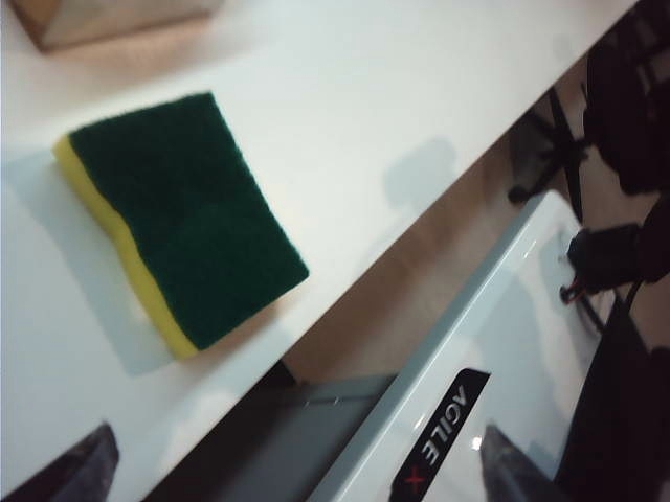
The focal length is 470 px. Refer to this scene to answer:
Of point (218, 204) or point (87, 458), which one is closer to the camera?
point (87, 458)

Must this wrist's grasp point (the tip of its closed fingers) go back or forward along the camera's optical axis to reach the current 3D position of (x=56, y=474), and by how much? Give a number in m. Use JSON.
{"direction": "back", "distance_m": 0.017}

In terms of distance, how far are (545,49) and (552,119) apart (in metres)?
1.88

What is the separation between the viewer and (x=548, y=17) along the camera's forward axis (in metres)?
0.58

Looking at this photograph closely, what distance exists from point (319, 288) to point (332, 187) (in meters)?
0.07

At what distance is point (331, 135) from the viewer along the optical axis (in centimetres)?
30.9

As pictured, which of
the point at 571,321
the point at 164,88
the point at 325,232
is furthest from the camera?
the point at 571,321

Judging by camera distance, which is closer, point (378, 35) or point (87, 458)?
point (87, 458)

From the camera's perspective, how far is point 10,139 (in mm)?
193

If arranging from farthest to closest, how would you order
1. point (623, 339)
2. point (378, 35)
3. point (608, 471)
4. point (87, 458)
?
point (623, 339) → point (608, 471) → point (378, 35) → point (87, 458)

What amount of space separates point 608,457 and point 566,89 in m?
2.46

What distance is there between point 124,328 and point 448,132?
0.29 metres

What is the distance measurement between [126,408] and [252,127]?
15.9 cm

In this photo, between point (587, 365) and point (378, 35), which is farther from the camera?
point (587, 365)

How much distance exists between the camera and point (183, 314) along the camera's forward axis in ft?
0.64

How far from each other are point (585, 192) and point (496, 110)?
208.4cm

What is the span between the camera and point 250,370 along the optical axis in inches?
9.50

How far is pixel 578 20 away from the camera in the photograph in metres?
0.64

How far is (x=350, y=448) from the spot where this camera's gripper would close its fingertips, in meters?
0.23

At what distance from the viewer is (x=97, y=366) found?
19.7 cm

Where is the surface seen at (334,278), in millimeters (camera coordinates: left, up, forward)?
(6, -16, 288)

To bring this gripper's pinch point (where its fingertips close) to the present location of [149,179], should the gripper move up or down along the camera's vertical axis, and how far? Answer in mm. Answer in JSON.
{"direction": "up", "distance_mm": 68}

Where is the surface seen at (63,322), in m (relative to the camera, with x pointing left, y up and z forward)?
(0.113, -0.028, 0.193)

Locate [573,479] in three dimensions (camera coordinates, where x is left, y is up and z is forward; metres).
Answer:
(-0.191, -0.190, 0.398)

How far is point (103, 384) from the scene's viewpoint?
198 mm

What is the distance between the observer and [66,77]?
0.694 ft

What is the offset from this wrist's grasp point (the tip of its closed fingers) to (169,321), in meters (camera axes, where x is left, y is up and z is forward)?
(0.064, 0.009, 0.103)
